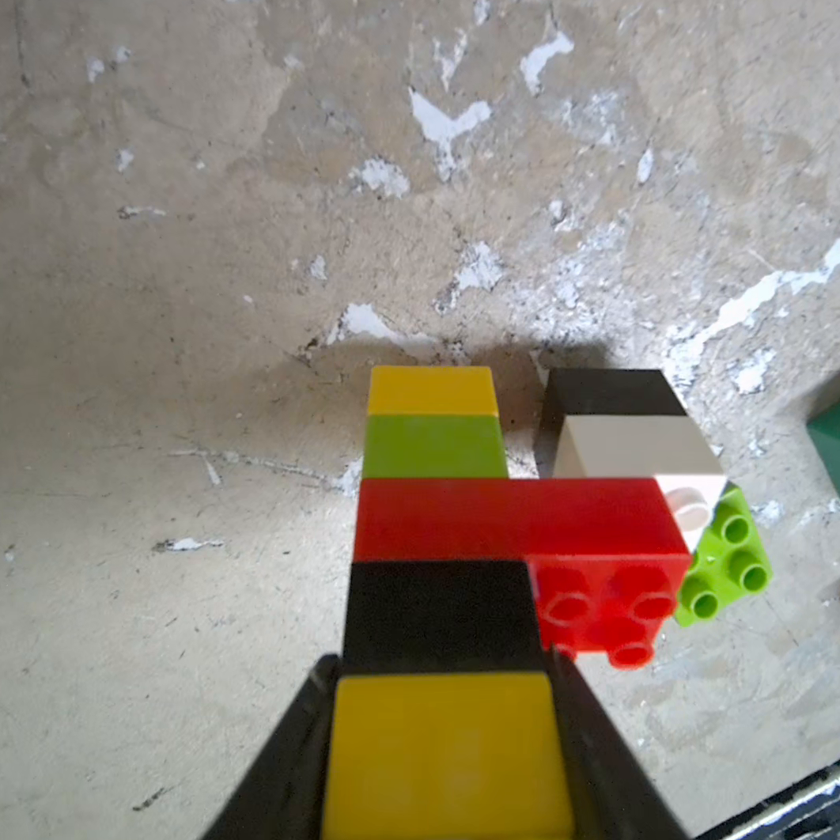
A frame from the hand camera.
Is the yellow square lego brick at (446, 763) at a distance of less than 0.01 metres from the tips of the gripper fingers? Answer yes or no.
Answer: no
